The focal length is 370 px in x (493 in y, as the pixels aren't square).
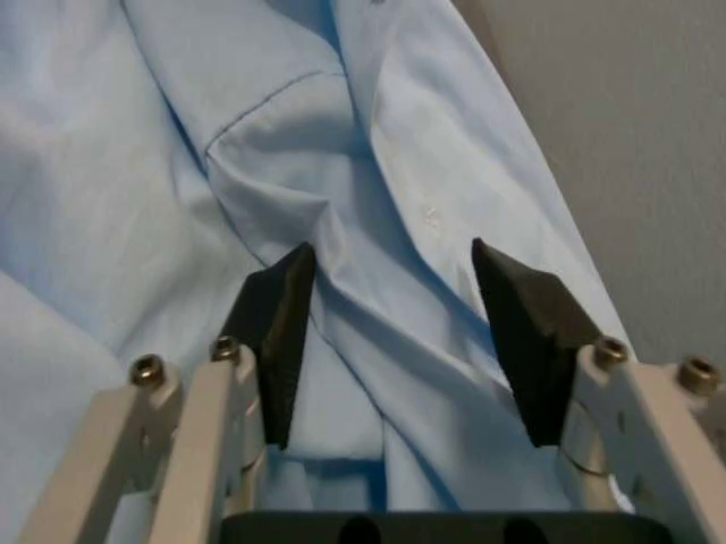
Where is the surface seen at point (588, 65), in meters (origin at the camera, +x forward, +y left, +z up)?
(0.383, -0.241, 0.165)

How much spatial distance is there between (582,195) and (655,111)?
8.1 cm

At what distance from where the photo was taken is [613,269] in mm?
366

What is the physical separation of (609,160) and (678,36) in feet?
0.29

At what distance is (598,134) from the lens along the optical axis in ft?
1.23

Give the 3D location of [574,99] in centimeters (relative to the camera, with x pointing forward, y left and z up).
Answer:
(39.5, -23.3, 14.2)

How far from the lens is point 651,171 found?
33.8 centimetres

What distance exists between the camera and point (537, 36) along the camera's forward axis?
428 millimetres

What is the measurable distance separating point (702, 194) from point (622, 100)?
9.7cm

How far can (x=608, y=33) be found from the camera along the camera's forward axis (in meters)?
0.37

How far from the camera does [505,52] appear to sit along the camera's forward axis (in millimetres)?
464

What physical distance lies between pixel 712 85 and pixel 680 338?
0.532 feet

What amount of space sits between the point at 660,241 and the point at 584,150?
0.10m

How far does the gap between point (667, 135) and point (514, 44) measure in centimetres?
19.4

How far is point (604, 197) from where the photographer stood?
0.37 m

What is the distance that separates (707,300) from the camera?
0.31 m

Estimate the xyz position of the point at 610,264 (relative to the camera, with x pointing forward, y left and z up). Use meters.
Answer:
(0.368, -0.254, 0.007)

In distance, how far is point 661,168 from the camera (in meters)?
0.33
